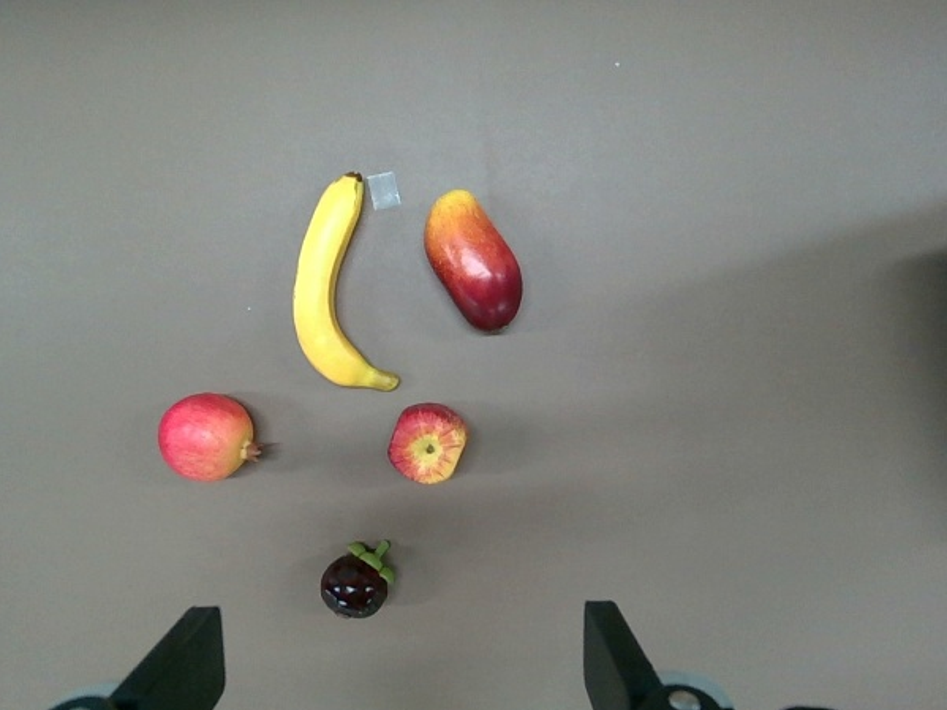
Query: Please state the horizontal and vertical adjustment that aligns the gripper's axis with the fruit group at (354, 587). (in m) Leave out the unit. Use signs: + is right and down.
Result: (-0.072, 0.151)
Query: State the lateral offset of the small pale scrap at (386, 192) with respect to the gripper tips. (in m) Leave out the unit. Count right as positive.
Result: -0.043
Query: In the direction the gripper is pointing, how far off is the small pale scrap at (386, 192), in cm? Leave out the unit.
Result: 39.6
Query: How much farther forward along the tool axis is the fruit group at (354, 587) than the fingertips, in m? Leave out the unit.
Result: 0.371
